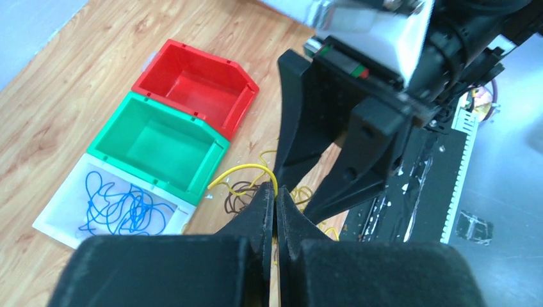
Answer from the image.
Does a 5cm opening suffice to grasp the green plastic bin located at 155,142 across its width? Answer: No
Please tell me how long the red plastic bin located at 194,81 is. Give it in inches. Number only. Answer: 7.2
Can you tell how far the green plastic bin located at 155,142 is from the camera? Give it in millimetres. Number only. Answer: 508
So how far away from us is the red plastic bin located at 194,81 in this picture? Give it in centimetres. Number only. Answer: 55.2
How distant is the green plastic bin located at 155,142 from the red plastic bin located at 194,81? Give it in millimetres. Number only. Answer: 145
